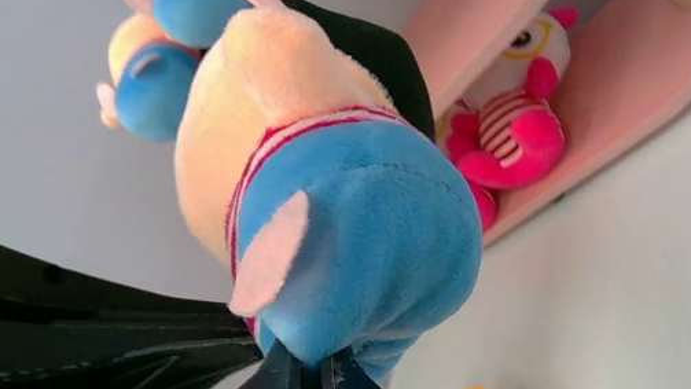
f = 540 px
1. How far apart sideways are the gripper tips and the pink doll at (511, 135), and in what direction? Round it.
Right: 7 inches
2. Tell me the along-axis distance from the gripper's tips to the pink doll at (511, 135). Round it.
About 14 inches
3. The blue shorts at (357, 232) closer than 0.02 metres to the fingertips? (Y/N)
N
